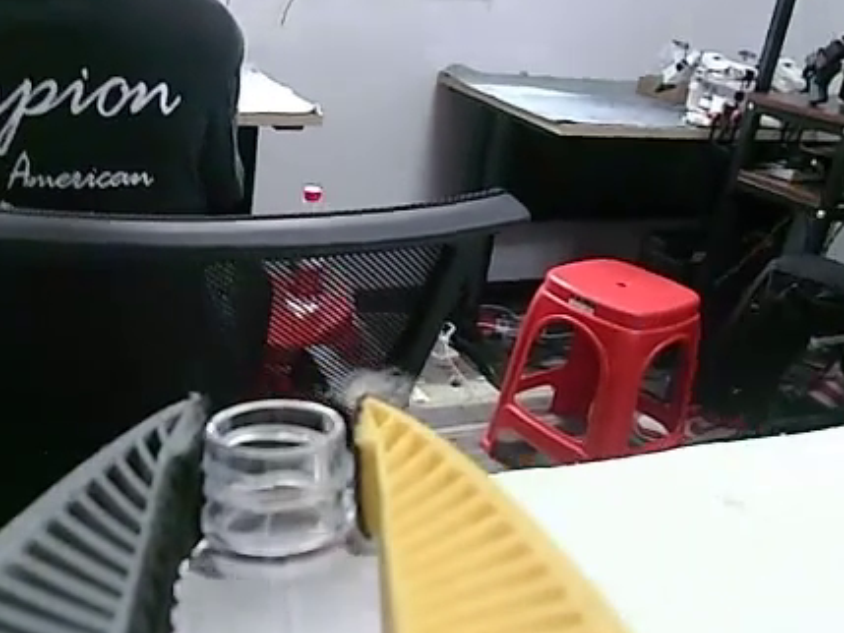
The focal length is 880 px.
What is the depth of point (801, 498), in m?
0.599
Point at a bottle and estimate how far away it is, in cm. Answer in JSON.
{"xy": [280, 490], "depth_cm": 12.5}
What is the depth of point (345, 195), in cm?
225.4
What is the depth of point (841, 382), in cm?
206.3
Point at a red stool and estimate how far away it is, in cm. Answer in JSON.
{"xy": [624, 311], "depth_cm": 163.1}
